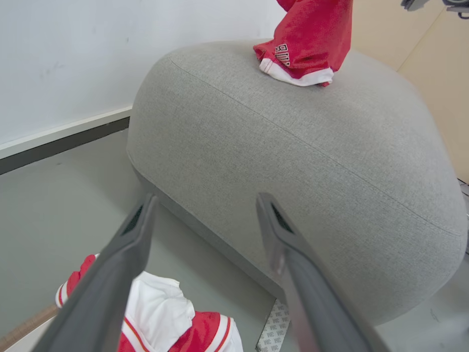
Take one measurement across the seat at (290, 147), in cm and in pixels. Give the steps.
True span ≈ 51.4 cm
Edge pixels: (172, 52), (450, 277)
Apparent span = √((450 − 172)² + (277 − 52)²) = 358 px
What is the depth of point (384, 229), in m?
0.298
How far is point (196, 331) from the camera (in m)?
0.252
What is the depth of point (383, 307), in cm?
32.6
